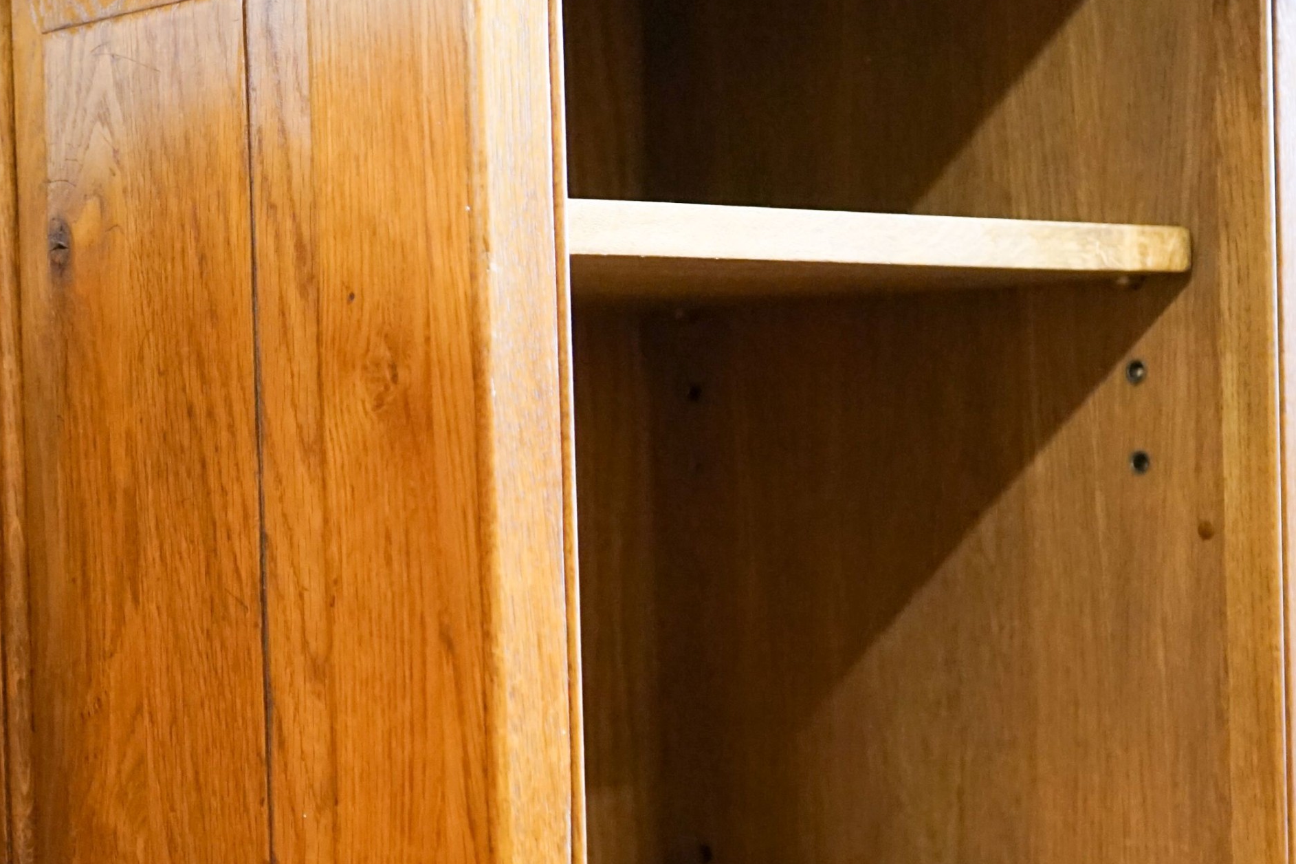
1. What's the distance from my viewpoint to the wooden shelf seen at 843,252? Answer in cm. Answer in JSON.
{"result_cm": 141.3}
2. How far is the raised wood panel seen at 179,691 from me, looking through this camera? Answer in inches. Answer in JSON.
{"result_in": 55.2}
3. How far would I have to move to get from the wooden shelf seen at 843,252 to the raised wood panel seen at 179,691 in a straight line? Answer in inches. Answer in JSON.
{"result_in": 11.5}
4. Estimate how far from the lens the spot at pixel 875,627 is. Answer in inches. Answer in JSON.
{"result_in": 67.7}
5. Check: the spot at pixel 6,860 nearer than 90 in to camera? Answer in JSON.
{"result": true}
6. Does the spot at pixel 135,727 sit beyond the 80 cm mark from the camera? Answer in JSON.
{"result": true}
